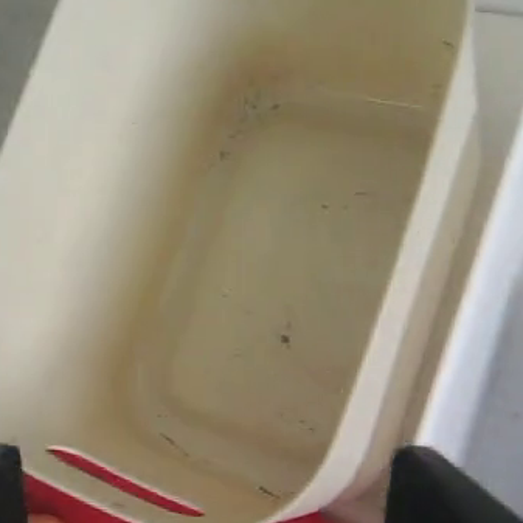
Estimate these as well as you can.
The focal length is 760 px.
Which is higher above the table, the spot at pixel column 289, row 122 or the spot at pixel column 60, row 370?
The spot at pixel column 60, row 370
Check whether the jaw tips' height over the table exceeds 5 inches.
Yes
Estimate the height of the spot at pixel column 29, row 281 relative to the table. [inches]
4.1 inches
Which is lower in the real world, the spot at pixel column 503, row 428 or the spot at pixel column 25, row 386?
The spot at pixel column 503, row 428
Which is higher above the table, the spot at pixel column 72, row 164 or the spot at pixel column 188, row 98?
The spot at pixel column 72, row 164
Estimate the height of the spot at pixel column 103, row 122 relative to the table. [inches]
3.4 inches
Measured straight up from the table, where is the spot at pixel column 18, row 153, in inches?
5.2 inches
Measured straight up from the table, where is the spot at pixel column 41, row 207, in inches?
4.3 inches
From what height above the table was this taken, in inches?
15.1 inches
